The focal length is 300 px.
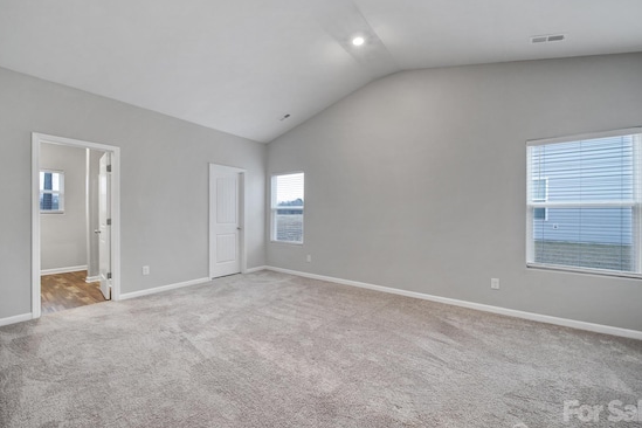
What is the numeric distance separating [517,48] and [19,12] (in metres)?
4.70

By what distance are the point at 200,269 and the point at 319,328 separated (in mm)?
2668

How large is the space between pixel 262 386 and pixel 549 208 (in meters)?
3.59

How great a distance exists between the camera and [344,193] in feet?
16.5

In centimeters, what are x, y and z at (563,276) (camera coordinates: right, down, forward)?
(266, 70, 338)

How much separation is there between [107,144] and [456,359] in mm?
4596

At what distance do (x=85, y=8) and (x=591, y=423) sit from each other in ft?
15.6

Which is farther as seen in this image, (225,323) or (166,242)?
(166,242)

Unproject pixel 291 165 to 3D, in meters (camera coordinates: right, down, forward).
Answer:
(-0.57, -0.92, 5.70)

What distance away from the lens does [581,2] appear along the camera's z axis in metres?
2.44

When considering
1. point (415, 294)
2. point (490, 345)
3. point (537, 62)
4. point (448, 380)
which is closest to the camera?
point (448, 380)

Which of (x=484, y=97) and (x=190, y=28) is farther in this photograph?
(x=484, y=97)

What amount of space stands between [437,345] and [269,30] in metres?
3.62

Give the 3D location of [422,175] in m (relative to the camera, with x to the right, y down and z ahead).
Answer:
(1.43, -0.53, 4.27)

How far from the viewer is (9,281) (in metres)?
2.99

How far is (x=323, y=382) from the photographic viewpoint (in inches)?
83.7

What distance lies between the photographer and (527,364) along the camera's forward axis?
98.1 inches

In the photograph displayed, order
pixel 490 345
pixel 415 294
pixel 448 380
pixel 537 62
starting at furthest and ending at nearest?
pixel 415 294 > pixel 537 62 > pixel 490 345 > pixel 448 380

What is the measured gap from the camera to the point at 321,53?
12.4 feet

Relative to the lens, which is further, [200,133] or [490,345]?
[200,133]

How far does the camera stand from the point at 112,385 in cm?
202

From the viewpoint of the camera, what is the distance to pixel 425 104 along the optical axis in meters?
4.24

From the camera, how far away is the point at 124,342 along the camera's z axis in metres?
2.69
